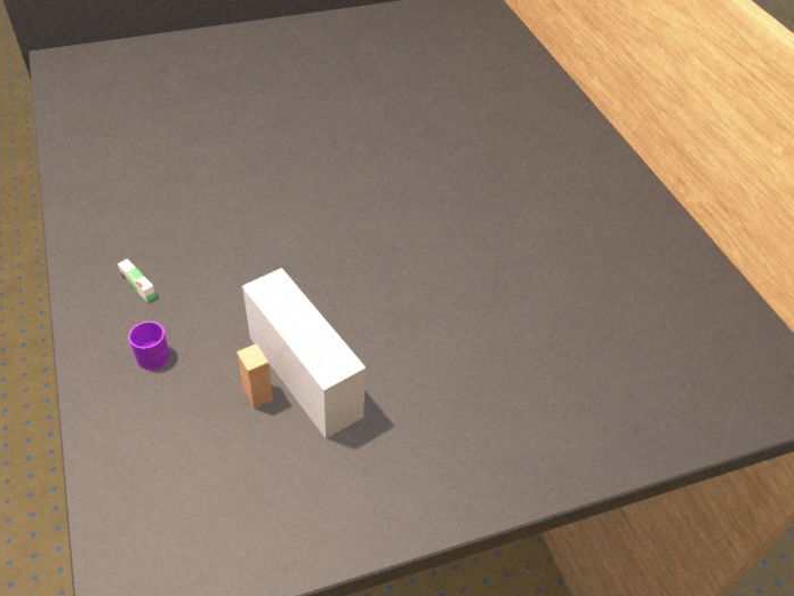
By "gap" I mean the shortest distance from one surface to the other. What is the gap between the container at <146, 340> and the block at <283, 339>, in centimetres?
8.1

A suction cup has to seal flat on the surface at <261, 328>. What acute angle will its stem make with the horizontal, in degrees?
0

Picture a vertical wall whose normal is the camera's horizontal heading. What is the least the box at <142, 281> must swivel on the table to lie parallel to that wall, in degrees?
46

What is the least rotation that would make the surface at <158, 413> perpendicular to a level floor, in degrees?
90

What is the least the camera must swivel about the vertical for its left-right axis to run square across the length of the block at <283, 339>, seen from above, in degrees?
39

